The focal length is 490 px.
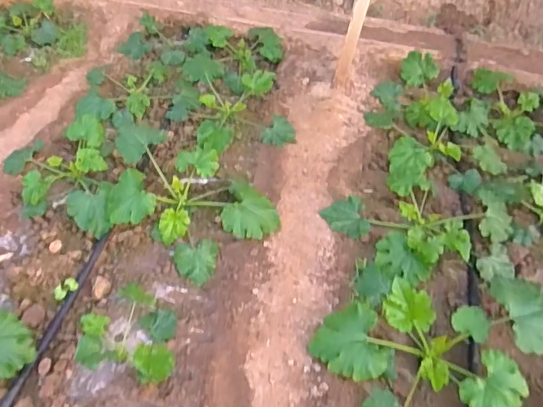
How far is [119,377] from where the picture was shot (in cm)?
168.3

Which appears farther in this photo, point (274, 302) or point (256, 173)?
point (256, 173)

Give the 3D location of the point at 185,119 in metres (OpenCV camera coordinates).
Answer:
(-0.508, -0.497, 2.794)

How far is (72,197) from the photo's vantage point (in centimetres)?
216.5

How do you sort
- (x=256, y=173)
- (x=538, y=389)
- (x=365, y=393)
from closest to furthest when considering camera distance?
(x=365, y=393) → (x=538, y=389) → (x=256, y=173)

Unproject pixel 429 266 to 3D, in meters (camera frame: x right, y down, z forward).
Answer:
(0.668, 0.265, 2.179)

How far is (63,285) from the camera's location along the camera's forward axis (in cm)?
187.3

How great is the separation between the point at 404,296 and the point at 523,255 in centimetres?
90.1

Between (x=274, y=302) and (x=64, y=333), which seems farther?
(x=274, y=302)

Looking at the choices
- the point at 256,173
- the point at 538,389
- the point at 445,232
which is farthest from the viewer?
the point at 256,173

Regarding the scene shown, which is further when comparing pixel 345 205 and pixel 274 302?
pixel 345 205

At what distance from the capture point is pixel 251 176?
254.8 centimetres

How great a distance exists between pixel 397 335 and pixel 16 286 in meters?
1.485

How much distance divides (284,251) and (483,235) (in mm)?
943

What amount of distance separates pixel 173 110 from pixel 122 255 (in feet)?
3.597

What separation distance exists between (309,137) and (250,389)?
1.501 m

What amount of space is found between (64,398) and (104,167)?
3.480 ft

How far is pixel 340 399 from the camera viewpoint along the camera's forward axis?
5.614 ft

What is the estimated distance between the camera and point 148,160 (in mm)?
2390

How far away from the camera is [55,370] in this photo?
5.459 ft

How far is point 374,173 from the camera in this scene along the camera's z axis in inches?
105.89

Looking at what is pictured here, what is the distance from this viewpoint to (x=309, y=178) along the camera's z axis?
255.7 cm

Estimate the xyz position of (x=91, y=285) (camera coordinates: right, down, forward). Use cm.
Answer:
(-73.5, 33.6, 193.9)
